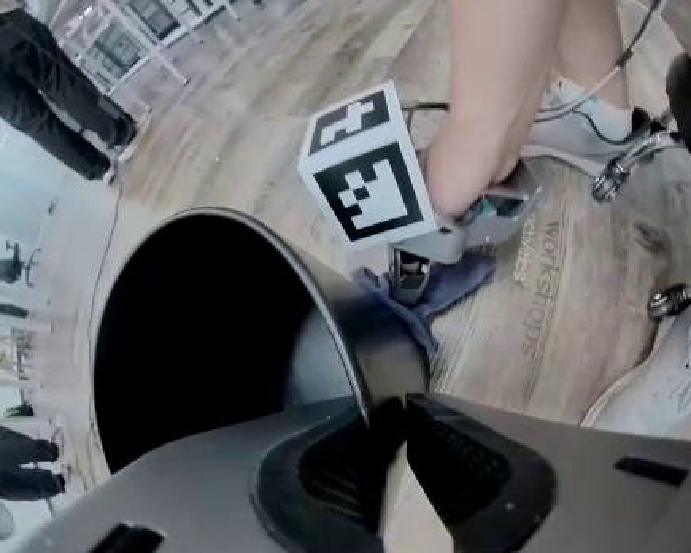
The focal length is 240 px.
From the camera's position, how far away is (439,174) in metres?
0.141

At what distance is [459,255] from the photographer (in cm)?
15.7

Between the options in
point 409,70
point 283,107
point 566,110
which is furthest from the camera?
point 283,107

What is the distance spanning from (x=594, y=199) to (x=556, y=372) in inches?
10.87

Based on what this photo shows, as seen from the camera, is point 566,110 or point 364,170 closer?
point 364,170

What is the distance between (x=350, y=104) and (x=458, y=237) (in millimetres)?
116

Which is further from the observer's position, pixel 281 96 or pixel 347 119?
pixel 281 96

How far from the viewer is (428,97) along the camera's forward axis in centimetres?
39.0

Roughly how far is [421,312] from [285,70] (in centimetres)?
80.2

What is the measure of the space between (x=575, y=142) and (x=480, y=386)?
0.371 m

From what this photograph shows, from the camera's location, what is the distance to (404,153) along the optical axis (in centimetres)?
11.2

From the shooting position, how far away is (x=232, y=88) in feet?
2.307

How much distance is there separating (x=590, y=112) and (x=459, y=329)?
13.45 inches

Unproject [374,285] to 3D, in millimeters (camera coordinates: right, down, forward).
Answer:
(30, 9, 257)

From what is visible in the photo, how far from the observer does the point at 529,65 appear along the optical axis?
0.091 meters

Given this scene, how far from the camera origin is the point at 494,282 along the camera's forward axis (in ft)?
0.912

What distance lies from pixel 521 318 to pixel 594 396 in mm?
153

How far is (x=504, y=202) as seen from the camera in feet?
0.506

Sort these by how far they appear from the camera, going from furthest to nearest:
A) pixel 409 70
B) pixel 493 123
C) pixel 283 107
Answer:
pixel 283 107 → pixel 409 70 → pixel 493 123

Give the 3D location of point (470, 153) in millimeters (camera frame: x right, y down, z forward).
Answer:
(77, -80, 129)

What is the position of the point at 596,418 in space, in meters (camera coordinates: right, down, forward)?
(0.300, 0.185, 0.170)

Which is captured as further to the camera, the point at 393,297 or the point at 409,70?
the point at 409,70

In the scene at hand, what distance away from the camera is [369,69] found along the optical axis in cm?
47.2
